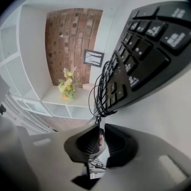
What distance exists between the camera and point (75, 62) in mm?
480

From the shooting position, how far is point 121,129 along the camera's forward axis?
0.249 feet

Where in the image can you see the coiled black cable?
(98, 93)

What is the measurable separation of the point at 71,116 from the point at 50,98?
0.29 meters

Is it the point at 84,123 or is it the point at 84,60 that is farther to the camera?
the point at 84,123

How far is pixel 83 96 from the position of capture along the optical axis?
50.8 cm

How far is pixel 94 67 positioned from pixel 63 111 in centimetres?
59.8

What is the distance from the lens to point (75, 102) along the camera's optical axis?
0.45 m

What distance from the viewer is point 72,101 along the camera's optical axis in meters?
0.45

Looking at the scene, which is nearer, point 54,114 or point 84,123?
point 54,114

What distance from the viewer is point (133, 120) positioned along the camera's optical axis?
91 millimetres

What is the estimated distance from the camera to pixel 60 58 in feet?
1.43

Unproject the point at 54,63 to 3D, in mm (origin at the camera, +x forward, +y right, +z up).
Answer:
(466, -411, 313)

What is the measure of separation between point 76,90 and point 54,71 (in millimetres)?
333

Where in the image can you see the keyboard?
(150, 45)

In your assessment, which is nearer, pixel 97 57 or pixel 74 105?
pixel 97 57

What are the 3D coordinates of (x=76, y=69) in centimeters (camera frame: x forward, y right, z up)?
(52.5, -19.0, 25.9)

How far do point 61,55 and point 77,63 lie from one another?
0.572 feet

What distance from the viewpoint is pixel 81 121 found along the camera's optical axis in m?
1.48
